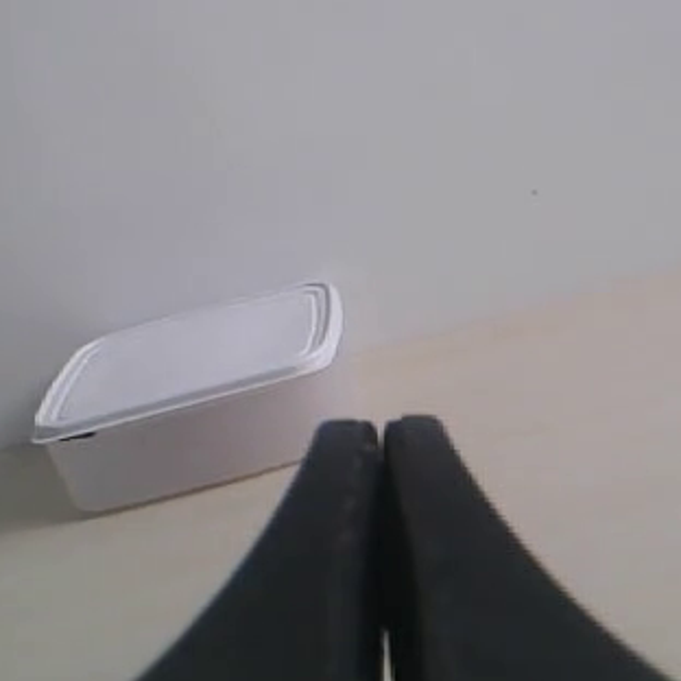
Q: width of the white container? [centimetres] Number only.
A: 17.8
